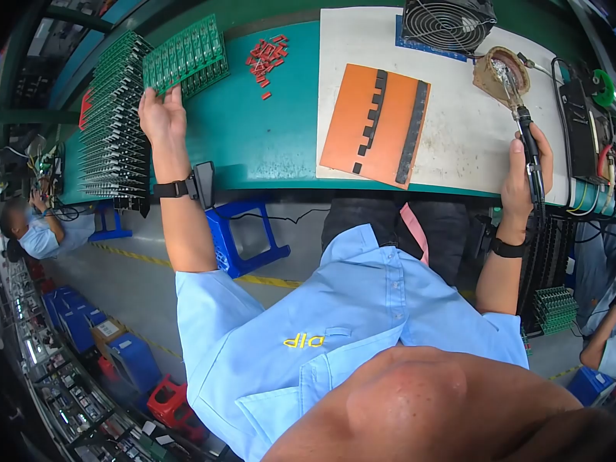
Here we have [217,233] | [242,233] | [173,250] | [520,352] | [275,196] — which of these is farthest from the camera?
[242,233]

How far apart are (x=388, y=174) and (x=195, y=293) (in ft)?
1.06

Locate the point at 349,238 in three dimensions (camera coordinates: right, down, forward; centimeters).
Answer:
(9.1, 1.8, 51.8)

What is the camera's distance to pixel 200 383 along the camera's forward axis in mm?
196

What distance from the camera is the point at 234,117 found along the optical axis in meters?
0.37

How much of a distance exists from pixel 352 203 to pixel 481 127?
0.34 m

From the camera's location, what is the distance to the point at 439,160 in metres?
0.29

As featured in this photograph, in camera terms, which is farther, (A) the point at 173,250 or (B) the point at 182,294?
(A) the point at 173,250

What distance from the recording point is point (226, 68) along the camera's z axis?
13.42 inches

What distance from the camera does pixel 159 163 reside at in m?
0.30

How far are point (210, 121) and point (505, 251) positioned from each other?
558 millimetres

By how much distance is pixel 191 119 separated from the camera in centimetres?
39.1

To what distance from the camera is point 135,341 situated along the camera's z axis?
1.60 m

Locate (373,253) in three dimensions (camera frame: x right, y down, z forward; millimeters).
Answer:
(136, 47, 481)

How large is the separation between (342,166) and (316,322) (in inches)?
8.57

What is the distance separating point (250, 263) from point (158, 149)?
2.026ft

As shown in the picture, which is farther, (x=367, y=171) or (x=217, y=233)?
(x=217, y=233)

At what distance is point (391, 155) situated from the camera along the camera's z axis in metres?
0.31

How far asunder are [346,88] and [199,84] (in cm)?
28.4

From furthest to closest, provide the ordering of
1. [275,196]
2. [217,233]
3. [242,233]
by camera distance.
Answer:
1. [242,233]
2. [275,196]
3. [217,233]

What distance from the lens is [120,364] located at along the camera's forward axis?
1394mm

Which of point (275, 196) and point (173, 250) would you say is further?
point (275, 196)

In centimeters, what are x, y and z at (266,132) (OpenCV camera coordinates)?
(-6.8, -15.8, 35.5)
